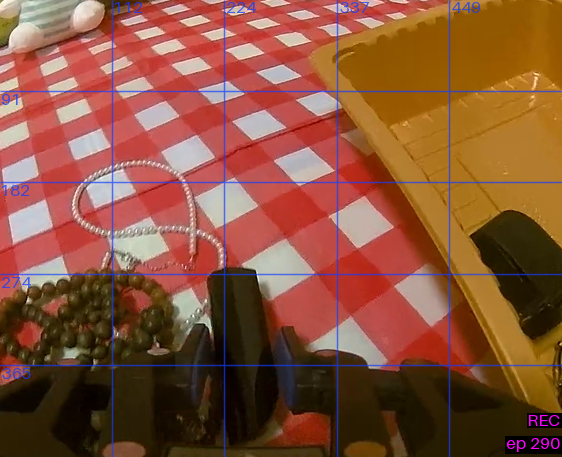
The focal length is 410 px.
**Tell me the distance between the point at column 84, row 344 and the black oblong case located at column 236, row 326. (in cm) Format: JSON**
{"answer_cm": 6.2}

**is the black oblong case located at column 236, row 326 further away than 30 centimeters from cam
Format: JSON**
{"answer": false}

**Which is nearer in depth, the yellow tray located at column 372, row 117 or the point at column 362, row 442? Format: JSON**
{"answer": "point at column 362, row 442"}

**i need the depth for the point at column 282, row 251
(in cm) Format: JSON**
{"answer_cm": 20.3}

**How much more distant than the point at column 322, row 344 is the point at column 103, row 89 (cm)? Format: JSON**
{"answer_cm": 13.6}

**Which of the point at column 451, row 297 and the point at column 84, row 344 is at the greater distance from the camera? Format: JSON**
{"answer": "point at column 451, row 297"}

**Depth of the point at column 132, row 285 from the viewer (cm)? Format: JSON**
{"answer_cm": 18.1}

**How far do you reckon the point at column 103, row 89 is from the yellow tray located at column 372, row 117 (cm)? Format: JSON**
{"answer_cm": 23.1}

